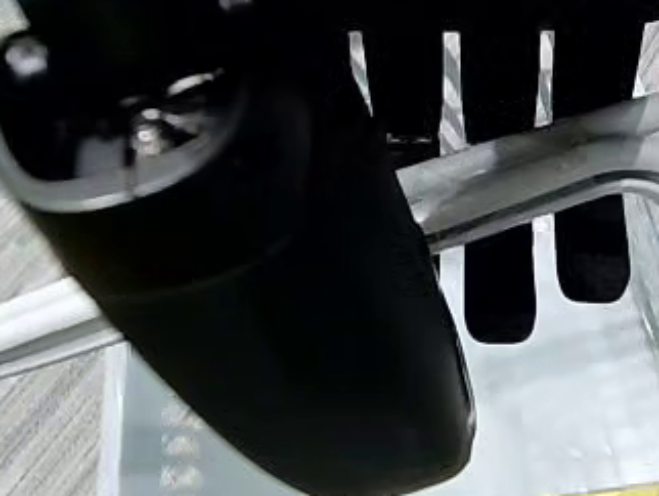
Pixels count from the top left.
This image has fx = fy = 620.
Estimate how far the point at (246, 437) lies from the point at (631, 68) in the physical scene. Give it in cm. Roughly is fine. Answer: About 8 cm.
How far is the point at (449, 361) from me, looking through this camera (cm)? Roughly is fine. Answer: Maybe 8 cm.
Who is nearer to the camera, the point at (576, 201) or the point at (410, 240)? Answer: the point at (410, 240)
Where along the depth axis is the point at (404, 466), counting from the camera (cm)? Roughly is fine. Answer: It's 8 cm away.
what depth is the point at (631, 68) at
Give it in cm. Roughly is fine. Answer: About 9 cm from the camera.
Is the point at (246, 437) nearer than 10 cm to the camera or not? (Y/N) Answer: Y
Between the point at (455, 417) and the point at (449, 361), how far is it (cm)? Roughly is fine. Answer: Around 1 cm, point to point.
